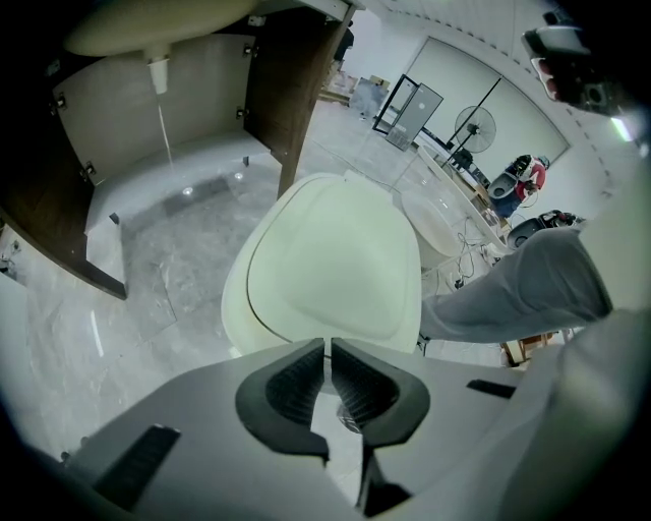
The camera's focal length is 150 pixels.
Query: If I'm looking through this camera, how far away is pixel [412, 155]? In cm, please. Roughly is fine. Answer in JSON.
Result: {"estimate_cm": 219}
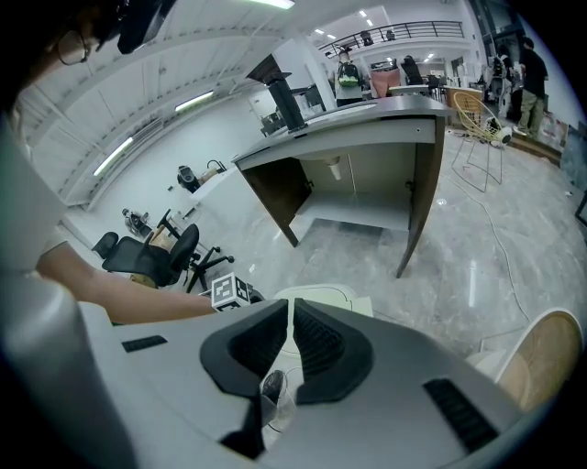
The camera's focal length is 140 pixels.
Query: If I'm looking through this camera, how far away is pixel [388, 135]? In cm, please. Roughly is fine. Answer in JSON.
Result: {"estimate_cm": 24}
